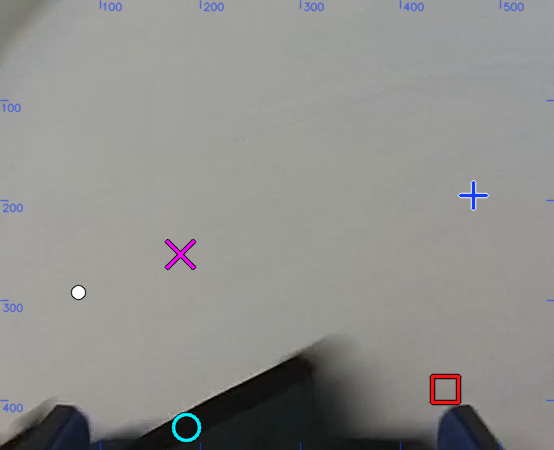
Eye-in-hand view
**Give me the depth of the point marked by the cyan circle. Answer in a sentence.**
It's about 0.188 metres away.

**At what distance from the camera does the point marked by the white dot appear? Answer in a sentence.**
The camera is 0.334 metres from the point marked by the white dot.

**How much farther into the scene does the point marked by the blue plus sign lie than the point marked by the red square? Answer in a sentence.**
The point marked by the blue plus sign is 0.031 metres farther back.

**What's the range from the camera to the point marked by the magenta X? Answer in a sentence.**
It's about 0.285 metres away.

